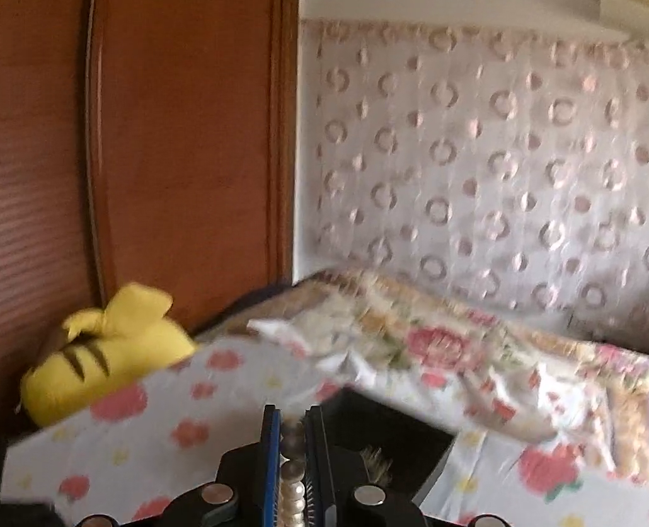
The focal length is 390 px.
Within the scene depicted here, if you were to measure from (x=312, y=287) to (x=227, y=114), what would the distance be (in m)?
0.684

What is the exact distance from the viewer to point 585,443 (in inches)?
25.94

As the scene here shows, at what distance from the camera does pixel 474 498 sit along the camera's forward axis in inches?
11.83

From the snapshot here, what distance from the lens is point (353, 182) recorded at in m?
2.248

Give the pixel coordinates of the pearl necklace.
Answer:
(292, 519)

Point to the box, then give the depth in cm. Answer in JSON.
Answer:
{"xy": [389, 440], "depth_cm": 34.9}

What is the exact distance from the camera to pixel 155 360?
71.1cm

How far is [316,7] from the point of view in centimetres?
205.3

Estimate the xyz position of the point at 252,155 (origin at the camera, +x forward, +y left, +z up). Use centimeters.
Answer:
(125.5, 23.4, 36.7)

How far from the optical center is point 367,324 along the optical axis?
1210 millimetres

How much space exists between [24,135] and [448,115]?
186.9 centimetres

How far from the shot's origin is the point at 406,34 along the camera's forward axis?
1865mm

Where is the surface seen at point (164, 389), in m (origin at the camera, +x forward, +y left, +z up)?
(0.442, 0.202, -0.155)

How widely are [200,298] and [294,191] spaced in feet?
4.646

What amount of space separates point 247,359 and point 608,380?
1.100m

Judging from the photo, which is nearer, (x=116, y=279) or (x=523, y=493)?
(x=523, y=493)

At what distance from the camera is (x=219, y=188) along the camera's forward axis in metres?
1.155

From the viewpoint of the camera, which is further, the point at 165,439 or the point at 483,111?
the point at 483,111

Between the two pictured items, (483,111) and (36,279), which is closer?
(36,279)
